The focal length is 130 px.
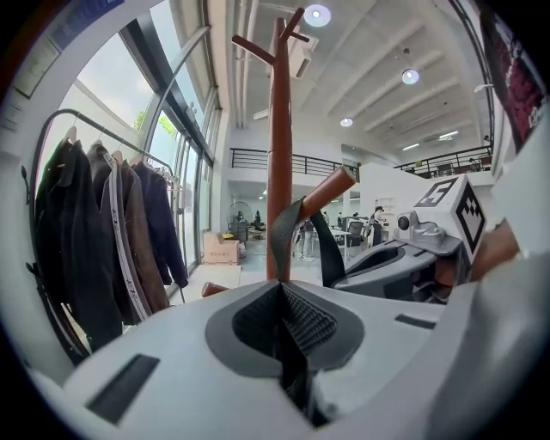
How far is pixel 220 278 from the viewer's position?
2043 mm

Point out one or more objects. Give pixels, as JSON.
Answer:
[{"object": "dark strap", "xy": [288, 229]}]

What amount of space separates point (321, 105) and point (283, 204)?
6494mm

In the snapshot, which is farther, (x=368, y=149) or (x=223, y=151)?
(x=368, y=149)

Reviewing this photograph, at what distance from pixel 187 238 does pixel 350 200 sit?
6.16 m

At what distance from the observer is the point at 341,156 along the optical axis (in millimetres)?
5123

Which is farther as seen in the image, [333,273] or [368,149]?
[368,149]

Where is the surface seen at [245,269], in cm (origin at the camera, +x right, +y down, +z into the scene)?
(-62.2, 102.2, 247.4)

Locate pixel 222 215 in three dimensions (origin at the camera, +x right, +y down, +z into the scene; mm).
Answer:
(-1629, -104, 3735)

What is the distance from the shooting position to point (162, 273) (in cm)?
55.5

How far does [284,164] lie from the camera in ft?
0.47

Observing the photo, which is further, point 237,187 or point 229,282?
point 237,187

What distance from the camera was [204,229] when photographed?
3056 mm

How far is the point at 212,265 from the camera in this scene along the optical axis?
256.4cm

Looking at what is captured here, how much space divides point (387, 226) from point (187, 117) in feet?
21.32

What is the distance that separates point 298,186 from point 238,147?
2.83m

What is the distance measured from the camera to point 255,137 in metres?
4.63

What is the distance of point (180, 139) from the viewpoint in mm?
1540
